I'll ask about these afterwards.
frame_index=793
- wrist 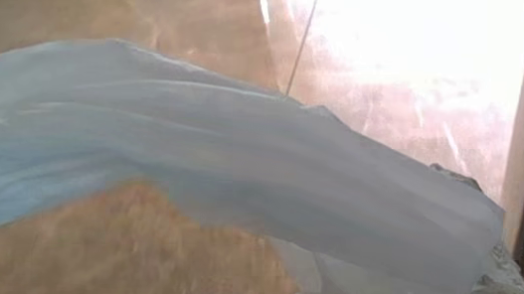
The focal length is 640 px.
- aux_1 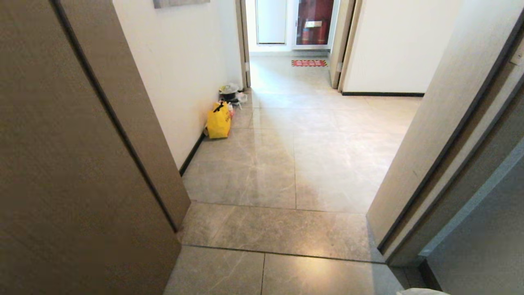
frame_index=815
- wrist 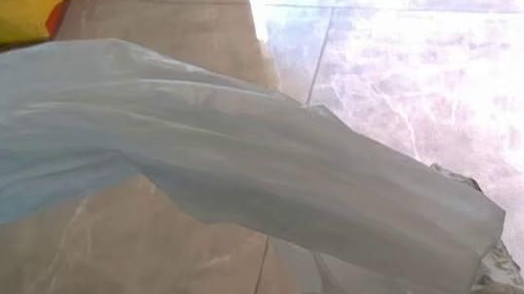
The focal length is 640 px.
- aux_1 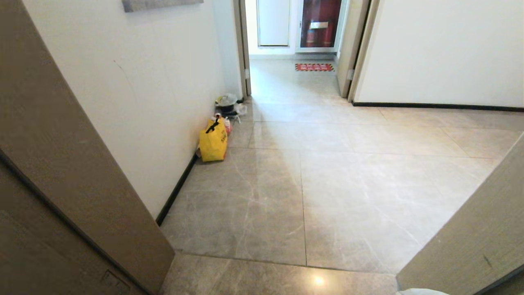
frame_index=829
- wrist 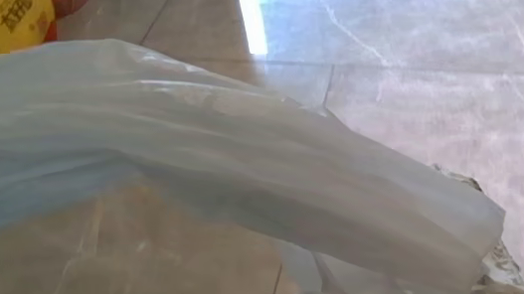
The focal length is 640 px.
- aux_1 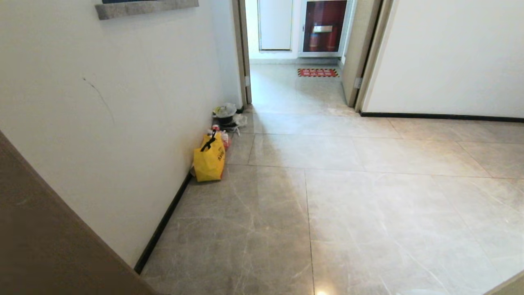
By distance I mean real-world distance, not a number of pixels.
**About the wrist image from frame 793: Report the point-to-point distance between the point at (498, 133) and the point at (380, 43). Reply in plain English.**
About 34 cm.

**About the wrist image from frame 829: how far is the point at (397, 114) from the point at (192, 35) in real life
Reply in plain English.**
They're about 50 cm apart.

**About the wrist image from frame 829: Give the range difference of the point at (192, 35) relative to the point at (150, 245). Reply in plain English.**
Approximately 42 cm.

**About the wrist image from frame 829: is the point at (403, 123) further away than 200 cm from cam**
no

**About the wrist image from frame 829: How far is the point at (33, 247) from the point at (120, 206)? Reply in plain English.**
Looks like 14 cm.

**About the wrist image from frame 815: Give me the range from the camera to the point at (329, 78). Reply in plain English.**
It's about 122 cm away.

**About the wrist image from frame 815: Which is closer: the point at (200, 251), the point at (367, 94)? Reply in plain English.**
The point at (200, 251) is closer.

